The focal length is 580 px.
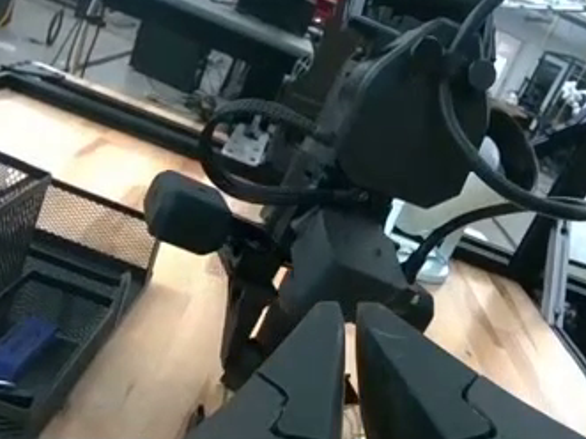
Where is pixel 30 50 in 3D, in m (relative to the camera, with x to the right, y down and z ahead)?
(-1.571, -1.013, 3.448)

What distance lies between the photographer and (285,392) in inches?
2.71

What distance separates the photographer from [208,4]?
112.2 centimetres

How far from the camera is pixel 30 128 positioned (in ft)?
1.982

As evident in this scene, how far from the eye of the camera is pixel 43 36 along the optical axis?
359.0 cm

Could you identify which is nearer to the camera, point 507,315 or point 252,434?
point 252,434

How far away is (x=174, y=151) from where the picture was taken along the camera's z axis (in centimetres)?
71.4

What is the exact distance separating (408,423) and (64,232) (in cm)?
38.8

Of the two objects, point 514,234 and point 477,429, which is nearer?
point 477,429

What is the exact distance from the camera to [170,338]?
39.0 cm

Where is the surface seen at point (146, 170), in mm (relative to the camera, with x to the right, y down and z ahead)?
(-160, -53, 627)

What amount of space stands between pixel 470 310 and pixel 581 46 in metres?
3.238

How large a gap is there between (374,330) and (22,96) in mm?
680

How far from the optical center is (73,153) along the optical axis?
1.957 feet

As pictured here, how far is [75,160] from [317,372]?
56.1 cm

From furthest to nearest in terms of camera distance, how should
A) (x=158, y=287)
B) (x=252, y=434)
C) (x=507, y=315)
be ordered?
(x=507, y=315), (x=158, y=287), (x=252, y=434)

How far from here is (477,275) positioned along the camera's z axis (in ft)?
2.314

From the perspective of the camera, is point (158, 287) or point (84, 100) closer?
point (158, 287)

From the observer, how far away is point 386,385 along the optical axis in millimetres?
80

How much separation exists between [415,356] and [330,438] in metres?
0.024

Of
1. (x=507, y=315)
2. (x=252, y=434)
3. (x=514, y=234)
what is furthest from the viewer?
(x=514, y=234)

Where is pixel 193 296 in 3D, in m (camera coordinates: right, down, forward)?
(-0.077, 0.060, 0.446)
